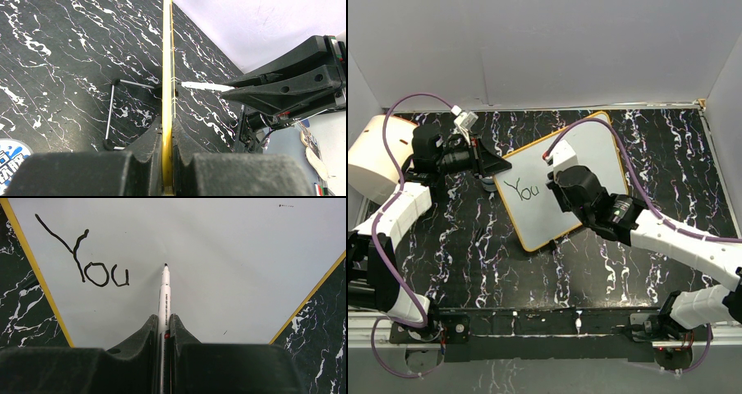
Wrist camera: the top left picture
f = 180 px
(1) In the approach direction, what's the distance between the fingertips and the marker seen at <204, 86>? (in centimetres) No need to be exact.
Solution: 9 cm
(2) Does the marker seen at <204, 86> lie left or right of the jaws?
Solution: right
